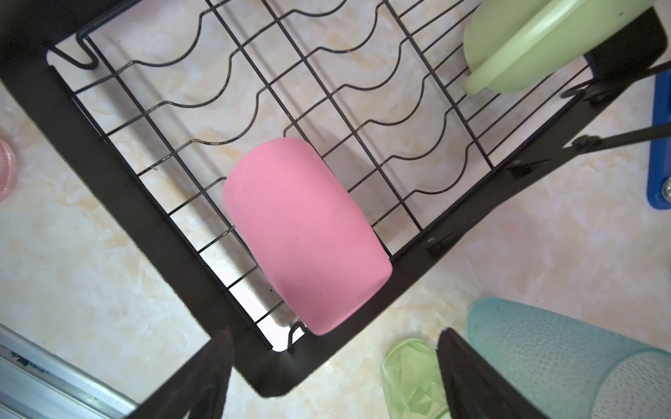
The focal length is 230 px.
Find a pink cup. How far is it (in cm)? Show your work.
Location: (305, 236)
Edge pixels: (246, 154), (361, 306)
Size in the image = √((361 - 246)² + (306 - 154)²) = 191 px
Actual size ≈ 10.6 cm
Depth = focal length × actual size / size in the image = 230 × 10.6 / 191 = 12.8 cm
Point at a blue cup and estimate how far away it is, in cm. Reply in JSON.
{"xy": [544, 355], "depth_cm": 16.2}
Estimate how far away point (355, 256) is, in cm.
13.0
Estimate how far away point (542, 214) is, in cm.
25.6
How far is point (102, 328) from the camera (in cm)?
20.2
